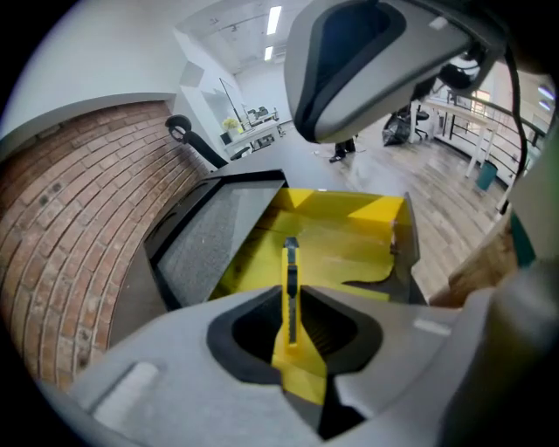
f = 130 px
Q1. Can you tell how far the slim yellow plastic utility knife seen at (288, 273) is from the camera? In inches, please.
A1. 4.8 in

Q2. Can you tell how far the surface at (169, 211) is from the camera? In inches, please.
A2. 9.4 in

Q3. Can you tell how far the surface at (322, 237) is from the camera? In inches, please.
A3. 6.9 in

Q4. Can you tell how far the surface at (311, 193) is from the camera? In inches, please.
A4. 6.9 in

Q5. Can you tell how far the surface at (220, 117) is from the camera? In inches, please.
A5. 61.9 in

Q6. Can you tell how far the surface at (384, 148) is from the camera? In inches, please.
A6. 62.5 in

